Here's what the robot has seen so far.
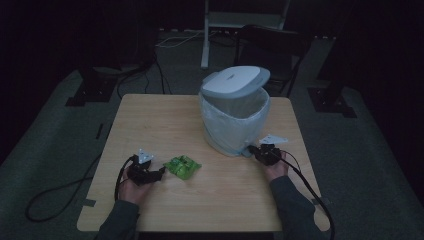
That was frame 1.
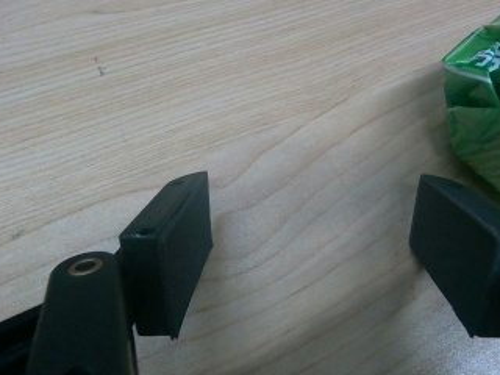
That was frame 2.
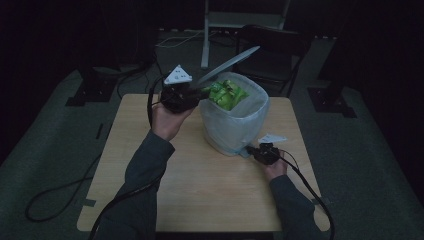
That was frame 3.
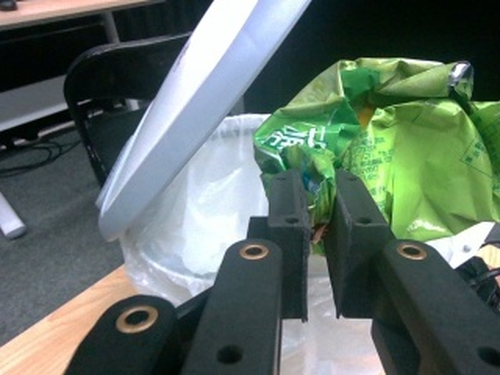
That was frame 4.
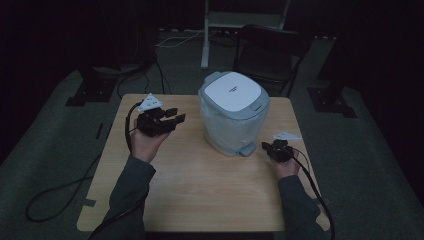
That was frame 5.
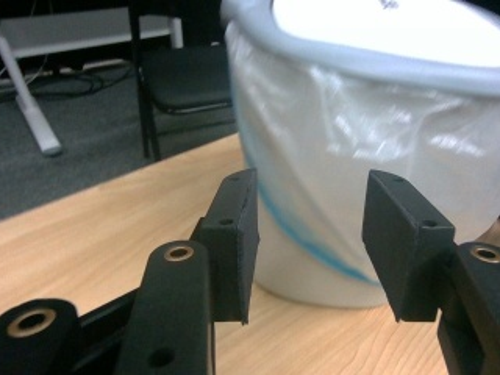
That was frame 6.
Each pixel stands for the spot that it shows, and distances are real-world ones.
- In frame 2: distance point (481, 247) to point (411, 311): 3.9 centimeters
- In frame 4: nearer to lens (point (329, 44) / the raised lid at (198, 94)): the raised lid at (198, 94)
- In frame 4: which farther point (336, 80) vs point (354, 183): point (336, 80)
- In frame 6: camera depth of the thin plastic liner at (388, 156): 17.1 centimeters
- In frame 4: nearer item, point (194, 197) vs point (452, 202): point (452, 202)
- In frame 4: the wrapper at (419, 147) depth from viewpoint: 12.1 centimeters
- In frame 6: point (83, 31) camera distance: 158.4 centimeters
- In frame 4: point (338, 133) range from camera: 12.1 centimeters
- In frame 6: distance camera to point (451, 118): 16.3 centimeters
